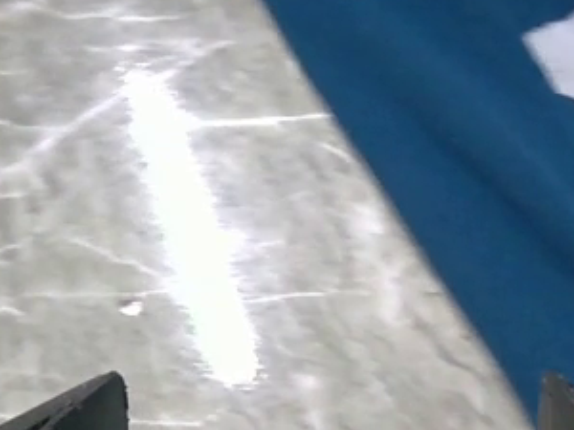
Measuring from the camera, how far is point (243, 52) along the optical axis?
33.5 cm

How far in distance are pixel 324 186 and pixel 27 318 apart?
0.135 metres

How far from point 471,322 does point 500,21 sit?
4.88 inches

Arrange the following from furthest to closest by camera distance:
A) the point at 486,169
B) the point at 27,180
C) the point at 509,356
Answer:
1. the point at 27,180
2. the point at 486,169
3. the point at 509,356

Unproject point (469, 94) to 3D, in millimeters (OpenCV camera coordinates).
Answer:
(73, -47, 299)

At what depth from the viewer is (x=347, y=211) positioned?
30.1 cm

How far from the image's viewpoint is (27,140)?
34.7 centimetres

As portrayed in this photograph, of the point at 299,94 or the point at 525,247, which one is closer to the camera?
the point at 525,247

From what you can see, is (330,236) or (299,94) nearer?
(330,236)

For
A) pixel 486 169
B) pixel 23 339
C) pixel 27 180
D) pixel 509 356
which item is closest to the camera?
pixel 509 356

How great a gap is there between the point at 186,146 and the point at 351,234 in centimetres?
8.2

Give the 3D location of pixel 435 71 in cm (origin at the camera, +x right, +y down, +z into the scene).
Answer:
(6.0, -5.7, 30.7)

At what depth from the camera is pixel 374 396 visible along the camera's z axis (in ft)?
0.904

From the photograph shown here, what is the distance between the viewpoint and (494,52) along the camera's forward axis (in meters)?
0.304

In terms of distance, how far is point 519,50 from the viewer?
11.91 inches

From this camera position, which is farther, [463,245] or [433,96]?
[433,96]

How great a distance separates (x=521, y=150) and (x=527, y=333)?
0.231 ft

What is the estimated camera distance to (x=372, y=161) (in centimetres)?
30.4

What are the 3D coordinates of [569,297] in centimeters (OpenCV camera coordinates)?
(10.2, 2.9, 26.2)

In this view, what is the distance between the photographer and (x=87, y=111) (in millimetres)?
344

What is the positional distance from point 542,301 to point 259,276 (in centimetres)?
11.0

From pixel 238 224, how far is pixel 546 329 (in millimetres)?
128

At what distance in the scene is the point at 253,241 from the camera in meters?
0.307
